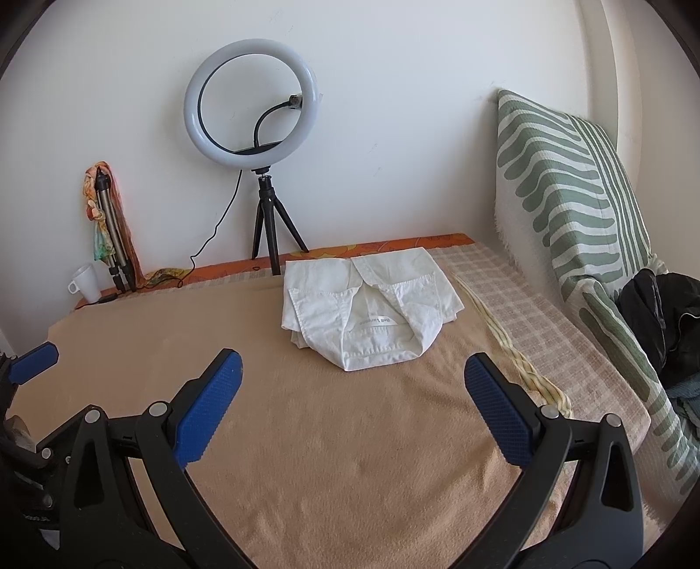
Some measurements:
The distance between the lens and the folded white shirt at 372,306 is 39.0 centimeters.
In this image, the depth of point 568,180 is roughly 44.8 centimeters.
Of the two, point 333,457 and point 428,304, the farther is point 428,304.
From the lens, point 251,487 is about 19.9 centimeters away.
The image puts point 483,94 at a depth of 49.9 centimeters.
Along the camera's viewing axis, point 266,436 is 25.3 centimeters out.
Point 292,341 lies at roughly 37.2 centimeters from the camera.
